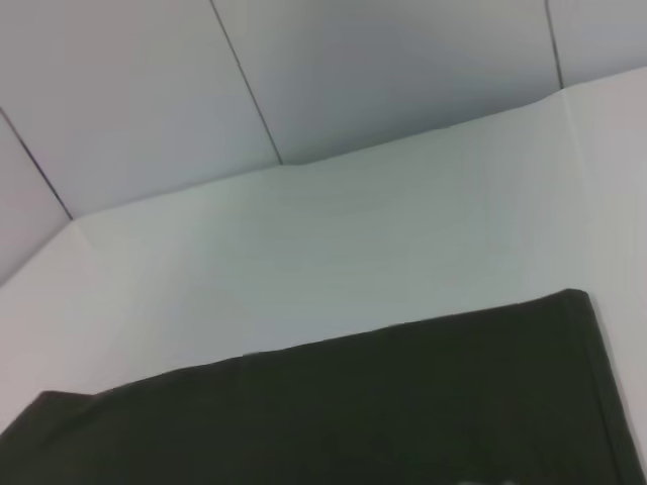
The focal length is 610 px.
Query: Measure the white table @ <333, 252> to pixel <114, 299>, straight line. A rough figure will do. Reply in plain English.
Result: Measured point to point, the white table @ <333, 252> and pixel <114, 299> are 276 millimeters apart.
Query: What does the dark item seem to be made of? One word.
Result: Fabric
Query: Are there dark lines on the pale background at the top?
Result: Yes, there are dark lines on it.
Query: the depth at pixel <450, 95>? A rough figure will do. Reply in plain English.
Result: Pixel <450, 95> lies at roughly 812 millimeters from the camera.
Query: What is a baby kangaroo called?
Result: A joey
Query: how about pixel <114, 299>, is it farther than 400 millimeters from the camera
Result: Yes
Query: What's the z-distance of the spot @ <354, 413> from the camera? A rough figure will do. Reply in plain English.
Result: The spot @ <354, 413> lies at roughly 427 millimeters from the camera.
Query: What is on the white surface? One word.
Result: Cloth
